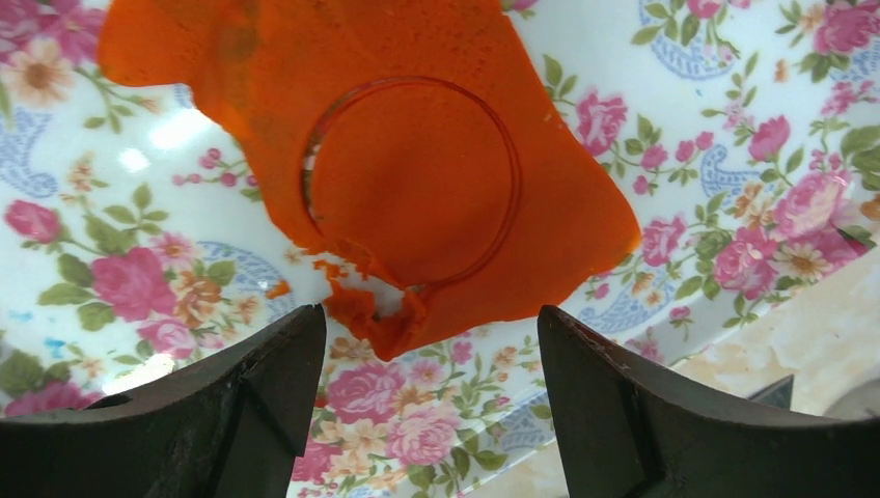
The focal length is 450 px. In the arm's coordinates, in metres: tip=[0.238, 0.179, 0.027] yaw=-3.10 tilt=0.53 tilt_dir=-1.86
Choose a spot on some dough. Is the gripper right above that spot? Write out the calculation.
Dough: at (259, 73)
Spot straight below the gripper: (424, 302)
Offset right in the image ≈ -0.045 m
Offset up in the image ≈ 0.074 m
Image right, in the arm's axes = (cos(yaw), sin(yaw)) = (cos(-3.10), sin(-3.10)) = (-0.999, -0.042)
Image up, in the arm's axes = (-sin(yaw), cos(yaw)) = (0.042, -0.999)
Move = offset right × image right + offset up × image up = -0.045 × (-0.999, -0.042) + 0.074 × (0.042, -0.999) = (0.048, -0.072) m
Goal = tip + move = (0.238, 0.179) + (0.048, -0.072) = (0.286, 0.107) m
Length of the move = √(0.048² + (-0.072)²) = 0.087 m
Lined up (within 0.02 m)? 0.087 ≥ 0.02, so no
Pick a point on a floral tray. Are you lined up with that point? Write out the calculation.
Floral tray: at (726, 136)
Spot straight below the gripper: (424, 302)
Offset right in the image ≈ 0.107 m
Offset up in the image ≈ 0.056 m
Image right, in the arm's axes = (cos(yaw), sin(yaw)) = (cos(-3.10), sin(-3.10)) = (-0.999, -0.042)
Image up, in the arm's axes = (-sin(yaw), cos(yaw)) = (0.042, -0.999)
Move = offset right × image right + offset up × image up = 0.107 × (-0.999, -0.042) + 0.056 × (0.042, -0.999) = (-0.105, -0.060) m
Goal = tip + move = (0.238, 0.179) + (-0.105, -0.060) = (0.133, 0.119) m
Length of the move = √((-0.105)² + (-0.060)²) = 0.121 m
Lined up (within 0.02 m)? 0.121 ≥ 0.02, so no
